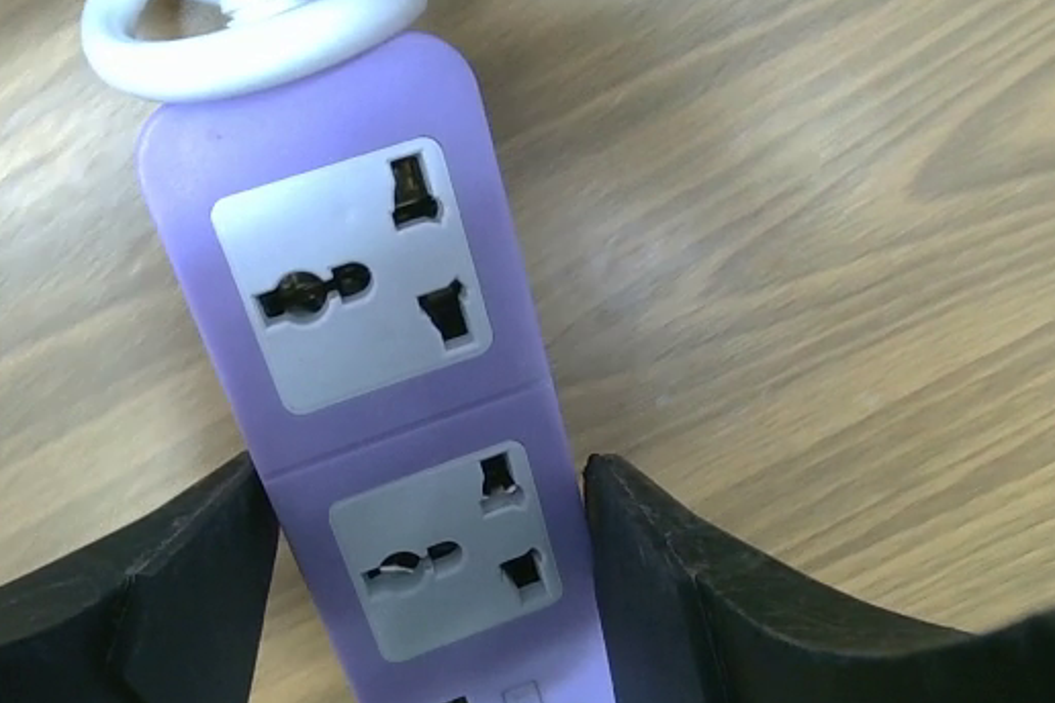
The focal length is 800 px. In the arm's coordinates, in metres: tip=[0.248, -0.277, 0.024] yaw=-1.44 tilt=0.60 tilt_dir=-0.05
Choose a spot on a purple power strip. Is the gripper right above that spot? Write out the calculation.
Purple power strip: at (399, 473)
Where the gripper would land: (434, 468)
Gap right in the image ~ -0.007 m
Gap up in the image ~ 0.009 m
Image right, in the arm's axes = (cos(yaw), sin(yaw)) = (cos(-1.44), sin(-1.44)) = (0.130, -0.991)
Image up, in the arm's axes = (-sin(yaw), cos(yaw)) = (0.991, 0.130)
Move = gap right * image right + gap up * image up = -0.007 * (0.130, -0.991) + 0.009 * (0.991, 0.130) = (0.008, 0.008) m
New position = tip + move = (0.248, -0.277) + (0.008, 0.008) = (0.256, -0.269) m
Distance to move = sqrt(0.008**2 + 0.008**2) = 0.011 m
Lined up (within 0.02 m)? 0.011 < 0.02, so yes
